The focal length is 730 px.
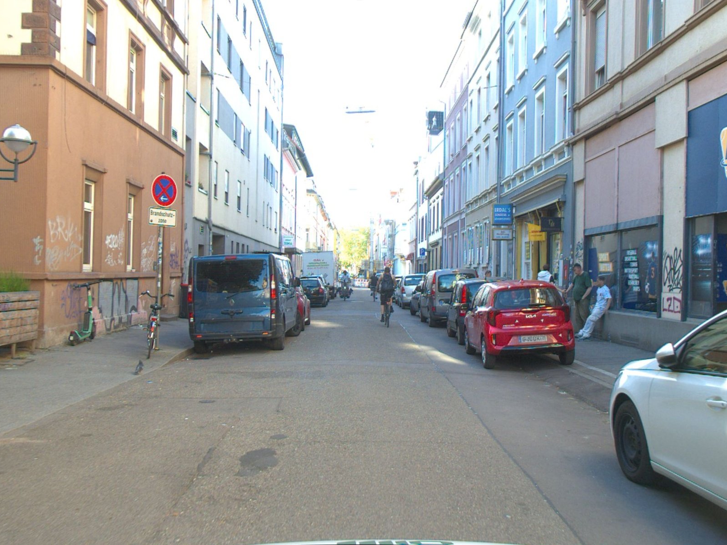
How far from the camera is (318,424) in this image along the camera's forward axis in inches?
295

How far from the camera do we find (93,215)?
16273 millimetres

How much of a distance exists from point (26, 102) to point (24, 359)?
4.56 m

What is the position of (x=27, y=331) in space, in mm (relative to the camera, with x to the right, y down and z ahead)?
(-5846, 985, 12702)

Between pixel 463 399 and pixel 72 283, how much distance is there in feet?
29.6

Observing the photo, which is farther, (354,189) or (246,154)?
(354,189)

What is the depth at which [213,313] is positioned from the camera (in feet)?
47.8

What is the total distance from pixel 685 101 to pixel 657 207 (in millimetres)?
2197

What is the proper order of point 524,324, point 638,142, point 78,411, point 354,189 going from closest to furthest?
point 78,411 < point 524,324 < point 638,142 < point 354,189

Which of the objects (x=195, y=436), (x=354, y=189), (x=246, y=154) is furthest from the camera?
(x=354, y=189)

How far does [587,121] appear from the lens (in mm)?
19435

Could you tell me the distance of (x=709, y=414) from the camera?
471 cm

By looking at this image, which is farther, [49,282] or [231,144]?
[231,144]

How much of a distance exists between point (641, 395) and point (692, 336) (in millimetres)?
650

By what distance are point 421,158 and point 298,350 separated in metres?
59.0

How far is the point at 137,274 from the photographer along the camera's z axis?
18918 mm

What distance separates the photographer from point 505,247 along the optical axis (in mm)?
30377

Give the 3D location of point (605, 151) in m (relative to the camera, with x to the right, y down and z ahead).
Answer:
(5.87, -2.81, 17.79)

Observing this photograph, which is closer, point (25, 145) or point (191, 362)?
point (25, 145)

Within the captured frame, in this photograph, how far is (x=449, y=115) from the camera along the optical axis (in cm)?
5011

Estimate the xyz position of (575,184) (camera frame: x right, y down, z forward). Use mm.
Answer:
(5810, -2294, 20133)

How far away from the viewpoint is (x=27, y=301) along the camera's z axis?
1290 cm

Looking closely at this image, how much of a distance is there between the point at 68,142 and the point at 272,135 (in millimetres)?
36717
